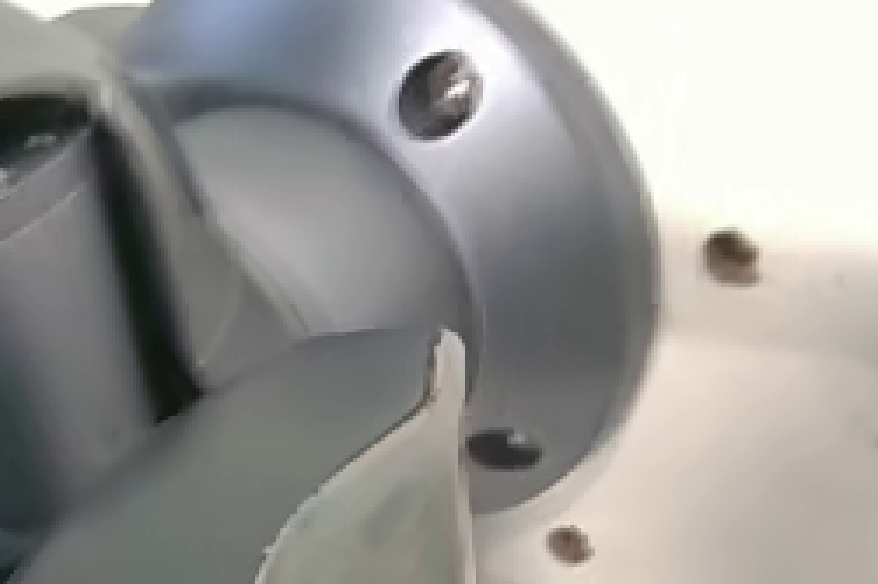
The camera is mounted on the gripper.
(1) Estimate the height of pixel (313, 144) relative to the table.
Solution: around 0.029 meters
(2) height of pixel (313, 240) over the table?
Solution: around 0.043 meters
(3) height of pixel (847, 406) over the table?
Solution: around 0.000 meters
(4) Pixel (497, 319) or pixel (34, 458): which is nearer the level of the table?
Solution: pixel (497, 319)
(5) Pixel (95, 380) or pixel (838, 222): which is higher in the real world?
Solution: pixel (95, 380)
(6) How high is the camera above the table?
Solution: around 0.188 meters
